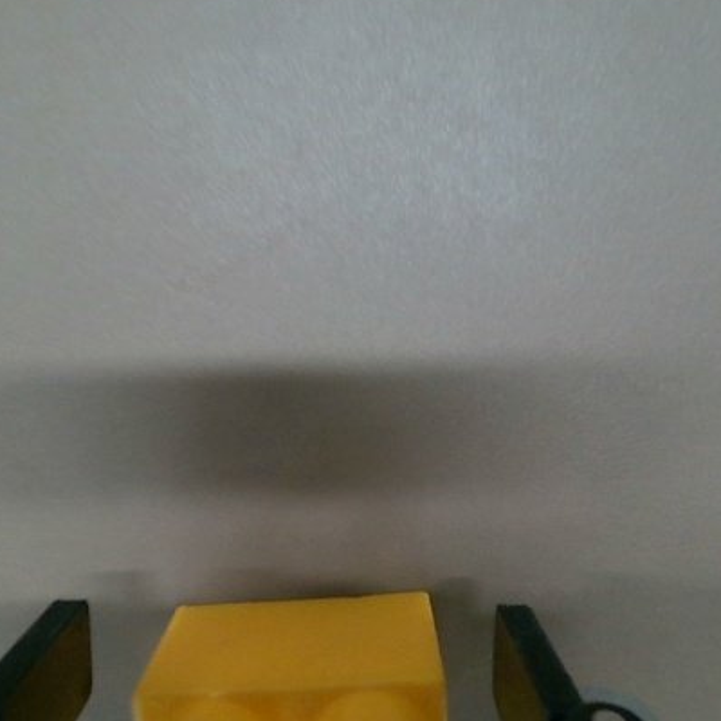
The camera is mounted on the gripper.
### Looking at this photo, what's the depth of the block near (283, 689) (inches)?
5.2 inches

